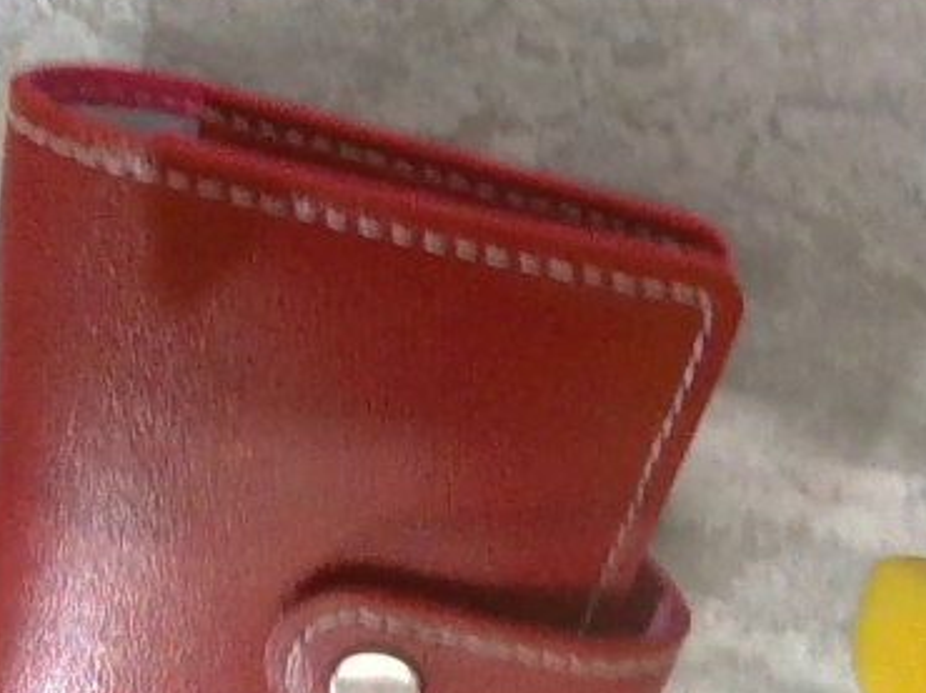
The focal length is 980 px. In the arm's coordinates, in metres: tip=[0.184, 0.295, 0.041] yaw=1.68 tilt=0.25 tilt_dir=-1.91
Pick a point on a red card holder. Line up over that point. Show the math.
Red card holder: at (331, 421)
Spot straight below the gripper: (405, 570)
Offset right in the picture ≈ -0.007 m
Offset up in the picture ≈ 0.016 m
Picture right, in the arm's axes = (cos(yaw), sin(yaw)) = (cos(1.68), sin(1.68)) = (-0.109, 0.994)
Picture up, in the arm's axes = (-sin(yaw), cos(yaw)) = (-0.994, -0.109)
Move = offset right × picture right + offset up × picture up = -0.007 × (-0.109, 0.994) + 0.016 × (-0.994, -0.109) = (-0.015, -0.009) m
New position = tip + move = (0.184, 0.295) + (-0.015, -0.009) = (0.169, 0.286) m
Distance to move = √((-0.015)² + (-0.009)²) = 0.017 m
Lined up to begin with (within 0.02 m)? 0.017 < 0.02, so yes
